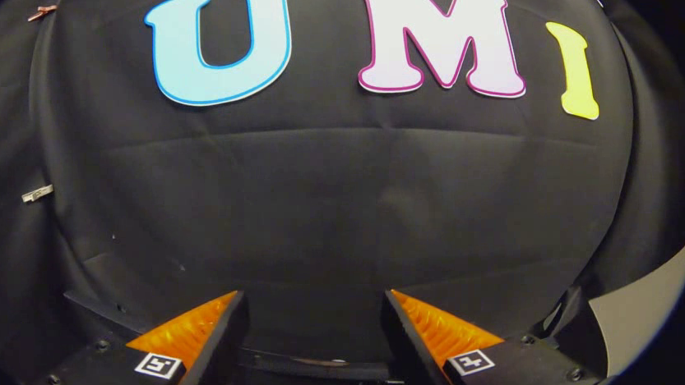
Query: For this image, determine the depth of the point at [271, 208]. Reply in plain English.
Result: The depth of the point at [271, 208] is 518 millimeters.
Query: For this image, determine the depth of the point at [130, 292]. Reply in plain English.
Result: The depth of the point at [130, 292] is 620 millimeters.
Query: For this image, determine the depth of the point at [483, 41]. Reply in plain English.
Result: The depth of the point at [483, 41] is 401 millimeters.
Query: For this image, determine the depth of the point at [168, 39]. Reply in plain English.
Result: The depth of the point at [168, 39] is 376 millimeters.
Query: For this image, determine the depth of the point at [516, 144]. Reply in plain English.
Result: The depth of the point at [516, 144] is 479 millimeters.
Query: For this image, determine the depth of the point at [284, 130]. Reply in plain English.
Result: The depth of the point at [284, 130] is 464 millimeters.
